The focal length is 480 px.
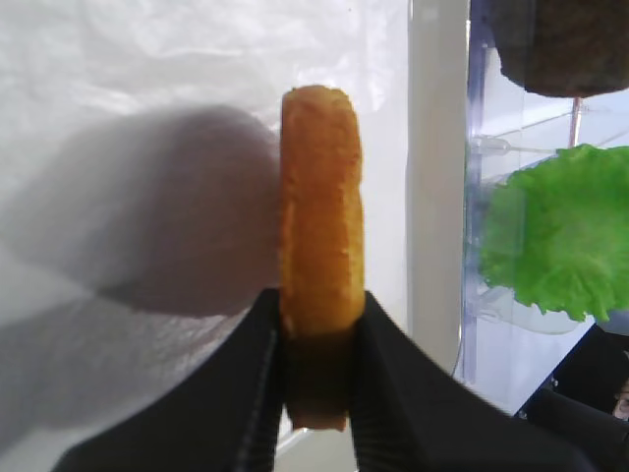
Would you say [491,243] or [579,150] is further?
[491,243]

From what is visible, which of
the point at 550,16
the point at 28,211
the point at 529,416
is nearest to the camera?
the point at 28,211

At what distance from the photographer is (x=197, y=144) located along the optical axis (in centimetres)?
15.8

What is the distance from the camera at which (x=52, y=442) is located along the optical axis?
141 millimetres

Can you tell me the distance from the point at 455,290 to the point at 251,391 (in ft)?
0.624

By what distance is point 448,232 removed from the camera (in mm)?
237

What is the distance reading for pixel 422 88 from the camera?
0.223m

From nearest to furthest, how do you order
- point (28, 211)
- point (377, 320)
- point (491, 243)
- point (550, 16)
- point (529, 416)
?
point (377, 320)
point (28, 211)
point (550, 16)
point (491, 243)
point (529, 416)

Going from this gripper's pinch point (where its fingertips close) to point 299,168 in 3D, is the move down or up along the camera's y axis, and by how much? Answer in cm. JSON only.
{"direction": "up", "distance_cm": 3.7}

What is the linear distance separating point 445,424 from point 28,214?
0.116 m

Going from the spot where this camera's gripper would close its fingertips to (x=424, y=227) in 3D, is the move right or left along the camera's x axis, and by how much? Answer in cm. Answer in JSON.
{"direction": "right", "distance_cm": 5.3}

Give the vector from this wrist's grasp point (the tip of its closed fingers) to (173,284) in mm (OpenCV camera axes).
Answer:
(-48, -4, 39)

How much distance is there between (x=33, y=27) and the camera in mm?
122

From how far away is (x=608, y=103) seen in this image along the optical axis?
17.01 inches

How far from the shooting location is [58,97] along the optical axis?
0.129 m

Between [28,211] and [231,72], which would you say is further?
[231,72]

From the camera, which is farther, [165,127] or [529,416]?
[529,416]

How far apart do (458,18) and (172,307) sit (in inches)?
6.47

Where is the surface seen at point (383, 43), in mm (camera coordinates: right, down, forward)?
(30, -74, 211)

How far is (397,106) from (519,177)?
0.094 meters

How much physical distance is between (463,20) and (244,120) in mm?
107

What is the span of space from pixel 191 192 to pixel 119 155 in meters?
0.026

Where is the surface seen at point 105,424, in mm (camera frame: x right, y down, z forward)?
(-66, 66, 152)

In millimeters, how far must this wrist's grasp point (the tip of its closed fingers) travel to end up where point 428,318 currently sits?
151

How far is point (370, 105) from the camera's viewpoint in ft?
0.690

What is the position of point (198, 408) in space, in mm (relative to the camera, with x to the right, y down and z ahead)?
(-16, 27, 67)

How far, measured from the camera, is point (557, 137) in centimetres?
36.7
